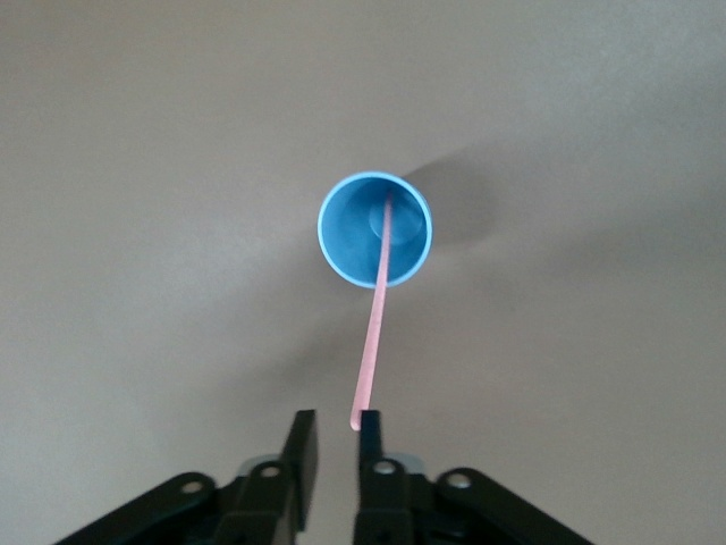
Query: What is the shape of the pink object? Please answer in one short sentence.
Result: It is long, thin and stick-like.
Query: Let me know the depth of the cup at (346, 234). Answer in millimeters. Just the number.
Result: 349
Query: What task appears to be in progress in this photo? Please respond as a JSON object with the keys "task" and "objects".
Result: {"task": "placing a stick into a cup or taking it out", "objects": ["pink stick", "blue cup"]}
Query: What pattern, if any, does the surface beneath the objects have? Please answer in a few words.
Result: None; it is plain grey.
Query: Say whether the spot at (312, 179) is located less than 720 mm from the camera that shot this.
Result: yes
